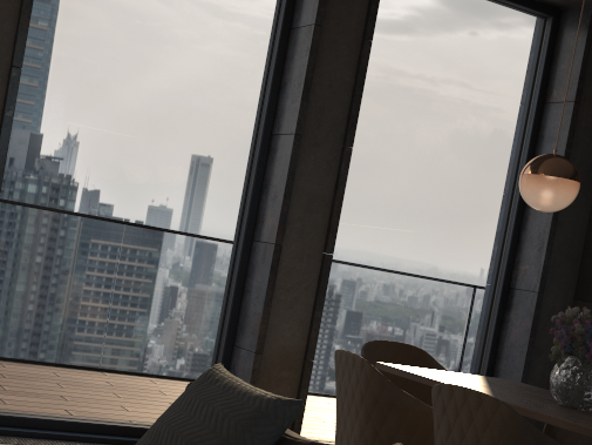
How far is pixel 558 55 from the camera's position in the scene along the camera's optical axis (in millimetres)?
6831

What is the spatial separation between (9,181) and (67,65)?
0.67 m

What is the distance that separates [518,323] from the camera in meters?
6.69

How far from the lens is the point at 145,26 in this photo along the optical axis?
548 centimetres

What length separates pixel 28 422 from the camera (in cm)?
523

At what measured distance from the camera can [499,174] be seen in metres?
6.77

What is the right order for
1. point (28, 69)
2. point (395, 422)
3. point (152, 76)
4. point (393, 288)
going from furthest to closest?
point (393, 288)
point (152, 76)
point (28, 69)
point (395, 422)

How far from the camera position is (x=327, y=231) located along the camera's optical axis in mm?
5817

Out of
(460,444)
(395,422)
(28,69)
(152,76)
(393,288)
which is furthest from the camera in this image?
(393,288)

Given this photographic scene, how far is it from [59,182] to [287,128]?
1287 millimetres

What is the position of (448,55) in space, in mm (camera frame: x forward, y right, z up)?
(6503, 918, 1009)

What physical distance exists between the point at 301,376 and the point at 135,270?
1.11 metres

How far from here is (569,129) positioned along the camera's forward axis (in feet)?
21.8

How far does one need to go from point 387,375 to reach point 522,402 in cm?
117

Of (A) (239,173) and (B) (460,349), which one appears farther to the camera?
(B) (460,349)

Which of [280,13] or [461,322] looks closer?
[280,13]

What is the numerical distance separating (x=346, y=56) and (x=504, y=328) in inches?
84.3

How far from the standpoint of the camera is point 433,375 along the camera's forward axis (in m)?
4.35

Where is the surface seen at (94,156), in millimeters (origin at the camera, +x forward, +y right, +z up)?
(5378, -1056, 345)

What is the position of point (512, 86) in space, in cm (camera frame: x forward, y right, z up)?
(678, 136, 85)

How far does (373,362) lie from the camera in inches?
195

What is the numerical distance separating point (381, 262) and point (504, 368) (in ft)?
3.69

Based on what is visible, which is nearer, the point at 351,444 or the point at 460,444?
the point at 460,444
